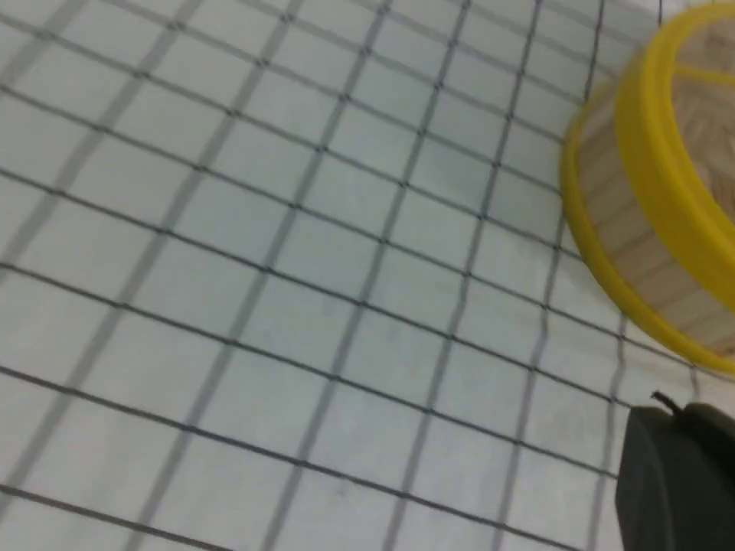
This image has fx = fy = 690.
<question>Where along the depth axis is the spot at pixel (x=687, y=153), counting from the camera? I need it in cm.</question>
<answer>roughly 32.2 centimetres</answer>
<question>how far the spot at pixel (x=365, y=366) from the spot at pixel (x=194, y=516)
I need it in cm.</question>
<answer>roughly 9.3 centimetres</answer>
<question>Give me the range from the camera to the spot at pixel (x=146, y=280). I need it in cm.</question>
<answer>roughly 29.4 centimetres</answer>
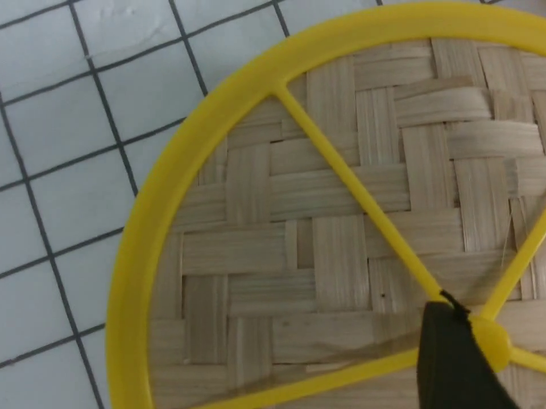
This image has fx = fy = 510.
<question>Where along the depth axis is the spot at pixel (x=135, y=264), counting from the camera? I need it in cm.</question>
<answer>roughly 17.5 centimetres</answer>
<question>how far the spot at pixel (x=508, y=140) from the spot at pixel (x=224, y=71)
I need it in cm.</question>
<answer>roughly 14.6 centimetres</answer>
<question>Give me the range from the camera to the spot at pixel (x=39, y=207). I need it in cm.</question>
<answer>roughly 25.9 centimetres</answer>
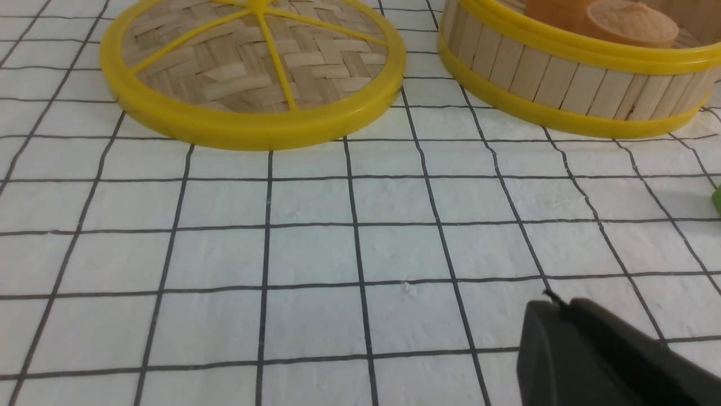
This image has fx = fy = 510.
<question>Where along the depth axis is the spot at pixel (x=242, y=283), counting from the camera? I need it in cm.</question>
<answer>roughly 24.3 centimetres</answer>
<question>how far the spot at pixel (x=191, y=350) from the spot at pixel (x=533, y=316)
I need it in cm.</question>
<answer>roughly 15.8 centimetres</answer>
<question>Give me the range from the camera to the spot at pixel (x=245, y=61). I need it in cm.</question>
<answer>roughly 32.7 centimetres</answer>
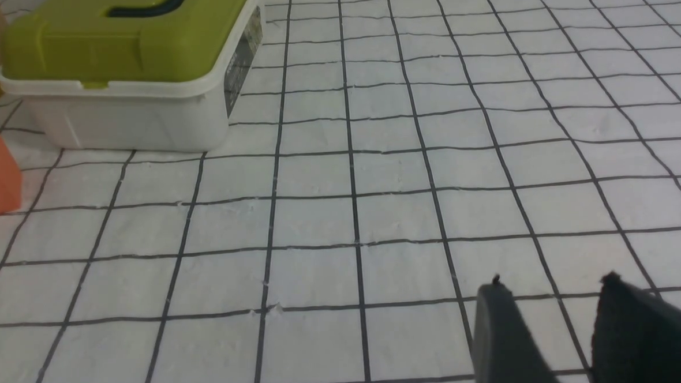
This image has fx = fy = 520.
<question>Where along the depth axis is the spot at pixel (x=490, y=80), counting from the camera? I need it in cm.</question>
<answer>roughly 43.1 centimetres</answer>
<question>how far the spot at pixel (x=361, y=49) from the spot at pixel (x=345, y=20)
I need it in cm.</question>
<answer>roughly 6.5 centimetres</answer>
<question>Give me the range from the camera to the spot at pixel (x=182, y=280). I need it in cm.</question>
<answer>roughly 29.7 centimetres</answer>
